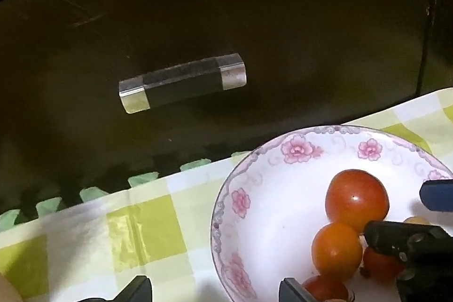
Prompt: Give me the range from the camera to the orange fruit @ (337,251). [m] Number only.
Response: 0.197

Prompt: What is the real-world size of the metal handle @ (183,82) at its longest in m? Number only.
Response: 0.089

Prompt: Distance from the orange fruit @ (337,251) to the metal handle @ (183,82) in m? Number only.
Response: 0.150

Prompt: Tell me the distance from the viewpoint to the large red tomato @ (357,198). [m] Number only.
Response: 0.207

